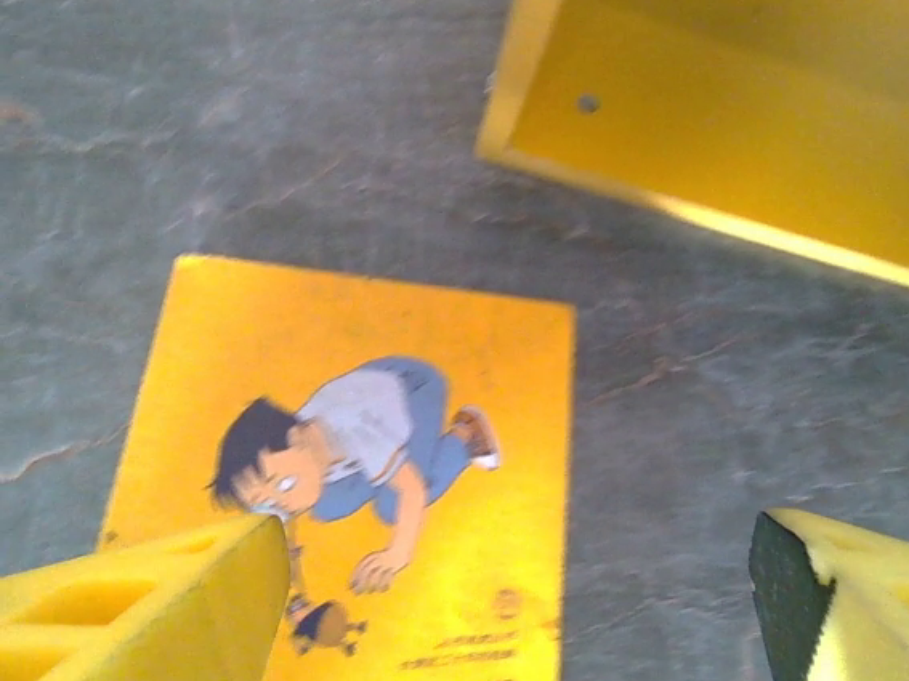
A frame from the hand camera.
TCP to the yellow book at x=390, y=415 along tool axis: 0.108 m
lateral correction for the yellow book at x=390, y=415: left
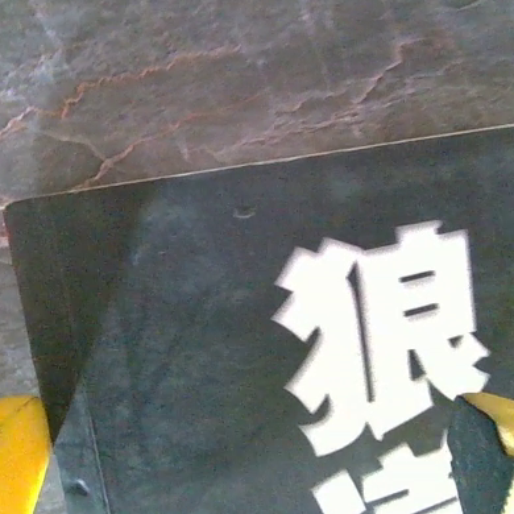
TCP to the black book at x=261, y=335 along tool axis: 0.015 m
